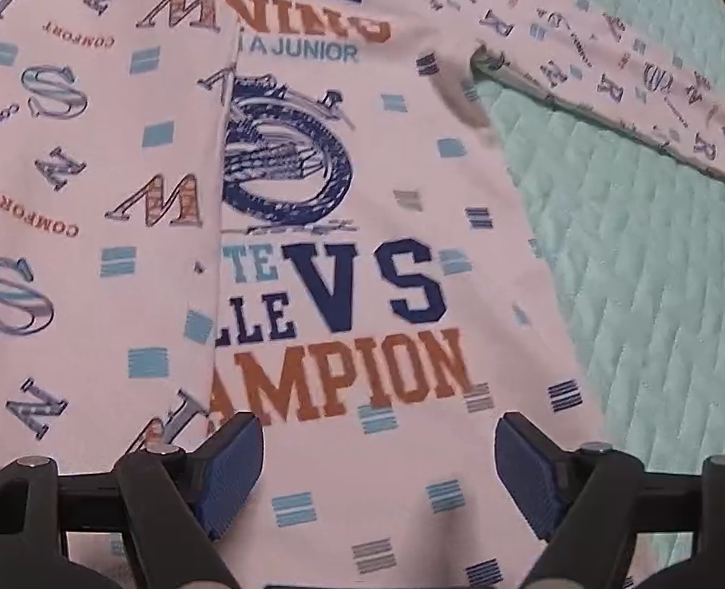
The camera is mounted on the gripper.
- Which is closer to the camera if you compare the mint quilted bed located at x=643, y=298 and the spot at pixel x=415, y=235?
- the spot at pixel x=415, y=235
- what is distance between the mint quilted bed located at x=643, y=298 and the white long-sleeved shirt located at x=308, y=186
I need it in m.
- ~0.168 meters
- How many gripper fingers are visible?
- two fingers
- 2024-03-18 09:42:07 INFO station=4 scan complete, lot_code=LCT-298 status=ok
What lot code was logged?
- LCT-298
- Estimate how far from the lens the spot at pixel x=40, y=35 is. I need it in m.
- ~0.206 meters
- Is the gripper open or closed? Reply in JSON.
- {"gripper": "open"}
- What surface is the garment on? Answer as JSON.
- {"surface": "mint green quilted fabric"}
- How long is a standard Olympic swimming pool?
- A standard Olympic swimming pool is 50 metres long.
